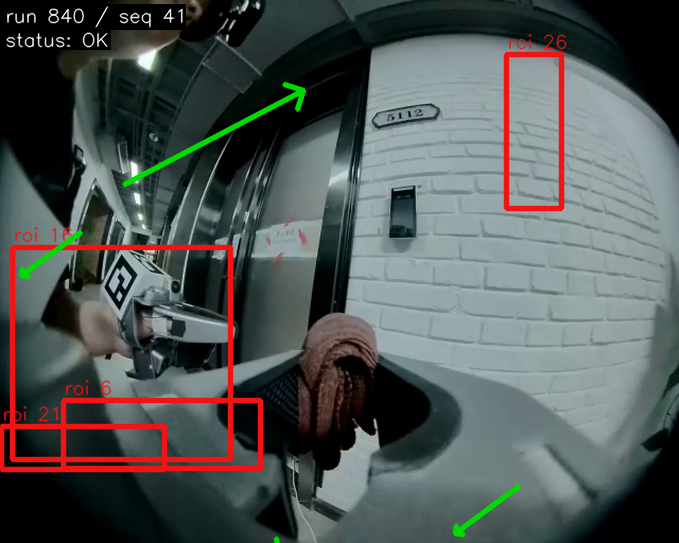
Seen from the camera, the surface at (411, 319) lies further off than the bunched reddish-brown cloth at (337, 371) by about 30.0 centimetres.
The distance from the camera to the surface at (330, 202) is 49.8 centimetres.
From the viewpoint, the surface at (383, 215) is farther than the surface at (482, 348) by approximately 16.8 centimetres.
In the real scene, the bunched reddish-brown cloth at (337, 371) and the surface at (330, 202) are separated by 50.5 centimetres, point to point.
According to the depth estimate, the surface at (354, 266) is 47.0 centimetres from the camera.
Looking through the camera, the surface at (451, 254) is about 35.2 centimetres away.
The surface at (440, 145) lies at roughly 39.0 centimetres from the camera.
